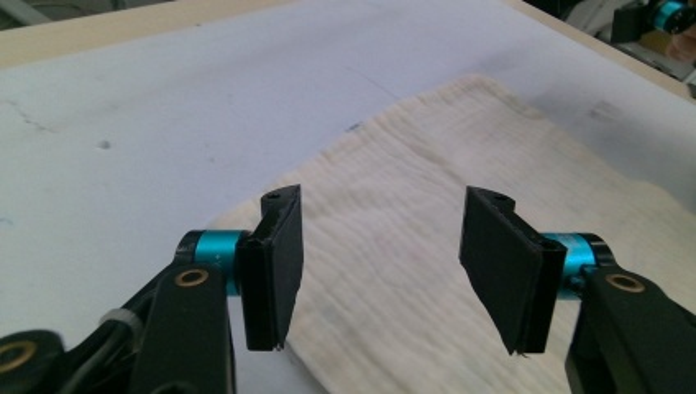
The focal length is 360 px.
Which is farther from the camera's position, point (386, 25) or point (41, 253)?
point (386, 25)

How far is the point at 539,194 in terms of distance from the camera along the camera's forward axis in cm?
25.5

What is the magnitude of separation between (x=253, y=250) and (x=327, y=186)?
14.5 centimetres

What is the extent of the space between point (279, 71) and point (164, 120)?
0.324ft

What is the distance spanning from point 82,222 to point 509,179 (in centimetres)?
26.1

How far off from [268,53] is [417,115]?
13.3cm

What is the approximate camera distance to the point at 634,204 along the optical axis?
0.272 metres

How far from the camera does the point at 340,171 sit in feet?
0.742

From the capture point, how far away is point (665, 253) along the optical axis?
0.802 ft

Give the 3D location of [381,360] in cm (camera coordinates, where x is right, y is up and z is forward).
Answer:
(1.5, -7.3, 15.9)

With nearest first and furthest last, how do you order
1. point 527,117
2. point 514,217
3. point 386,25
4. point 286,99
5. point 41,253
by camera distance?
point 514,217 → point 41,253 → point 286,99 → point 527,117 → point 386,25

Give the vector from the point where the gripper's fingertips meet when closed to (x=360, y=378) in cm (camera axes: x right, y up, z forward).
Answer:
(-0.4, -7.1, 3.9)

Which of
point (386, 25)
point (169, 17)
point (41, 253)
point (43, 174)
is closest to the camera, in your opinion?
point (41, 253)

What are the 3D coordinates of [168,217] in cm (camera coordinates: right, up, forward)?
(-9.2, -1.0, 18.0)

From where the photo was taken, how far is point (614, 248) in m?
0.237

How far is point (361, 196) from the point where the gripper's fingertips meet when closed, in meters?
0.104

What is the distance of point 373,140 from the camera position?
9.94 inches

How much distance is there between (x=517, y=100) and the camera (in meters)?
0.330

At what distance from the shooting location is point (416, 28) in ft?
1.263

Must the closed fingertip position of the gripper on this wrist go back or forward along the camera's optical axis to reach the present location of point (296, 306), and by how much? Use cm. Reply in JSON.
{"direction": "forward", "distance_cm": 5.3}

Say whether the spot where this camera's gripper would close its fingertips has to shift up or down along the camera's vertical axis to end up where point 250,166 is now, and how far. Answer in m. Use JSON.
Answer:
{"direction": "up", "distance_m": 0.026}

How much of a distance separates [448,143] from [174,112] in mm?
192

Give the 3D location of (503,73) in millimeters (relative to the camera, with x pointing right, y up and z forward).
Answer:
(158, 127, 362)

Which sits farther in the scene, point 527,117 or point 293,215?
point 527,117

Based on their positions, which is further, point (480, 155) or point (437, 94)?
point (437, 94)

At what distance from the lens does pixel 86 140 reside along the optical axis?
0.653 feet

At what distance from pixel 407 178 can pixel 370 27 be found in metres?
0.206
